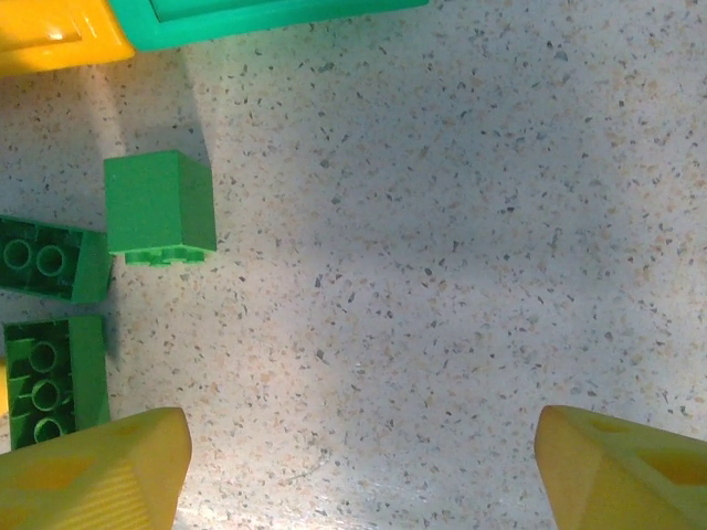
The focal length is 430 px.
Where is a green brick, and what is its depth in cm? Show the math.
Location: (57, 262)
Edge pixels: (46, 297), (58, 226)
Span in the image = sqrt((58 - 46)^2 + (297 - 226)^2) = 72 px
Real span: about 3.1 cm
Depth = focal length * real span / span in the image = 430 * 3.1 / 72 = 18.5 cm
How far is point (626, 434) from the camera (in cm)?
7.5
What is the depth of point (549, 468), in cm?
8.8
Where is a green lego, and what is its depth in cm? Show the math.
Location: (158, 192)
Edge pixels: (107, 212), (213, 205)
Span in the image = sqrt((213 - 107)^2 + (212 - 205)^2) = 106 px
Real span: about 4.2 cm
Depth = focal length * real span / span in the image = 430 * 4.2 / 106 = 17.0 cm
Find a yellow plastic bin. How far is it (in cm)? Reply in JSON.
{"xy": [45, 33], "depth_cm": 16.9}
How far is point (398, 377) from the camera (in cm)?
18.5
